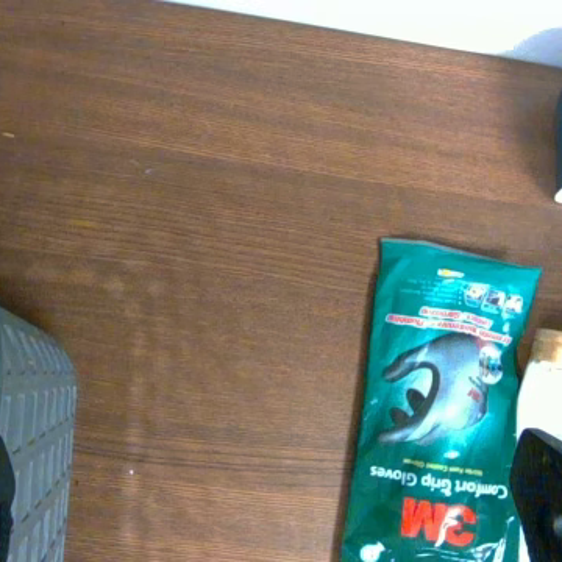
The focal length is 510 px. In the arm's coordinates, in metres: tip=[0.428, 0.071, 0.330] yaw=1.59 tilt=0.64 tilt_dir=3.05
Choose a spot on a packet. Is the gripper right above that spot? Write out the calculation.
Packet: at (431, 512)
Spot straight below the gripper: (229, 393)
Error right in the image ≈ 0.162 m
Error up in the image ≈ -0.092 m
Image right, in the arm's axes = (cos(yaw), sin(yaw)) = (cos(1.59), sin(1.59)) = (-0.019, 1.000)
Image up, in the arm's axes = (-sin(yaw), cos(yaw)) = (-1.000, -0.019)
Move = error right × image right + error up × image up = 0.162 × (-0.019, 1.000) + (-0.092) × (-1.000, -0.019) = (0.089, 0.164) m
Target = tip + move = (0.428, 0.071) + (0.089, 0.164) = (0.517, 0.235) m
Distance to move = √(0.089² + 0.164²) = 0.187 m
Lined up (within 0.02 m)? 0.187 ≥ 0.02, so no
